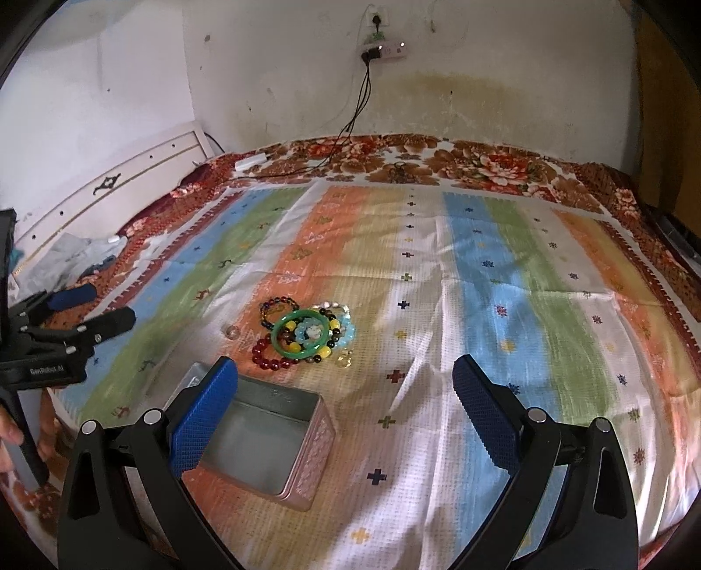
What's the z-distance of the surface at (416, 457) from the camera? around 19.9 cm
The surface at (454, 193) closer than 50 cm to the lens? no
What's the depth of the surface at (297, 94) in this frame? around 90.7 cm
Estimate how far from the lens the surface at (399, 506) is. around 16.6 cm
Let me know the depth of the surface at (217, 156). around 106.8 cm
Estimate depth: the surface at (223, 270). around 46.6 cm
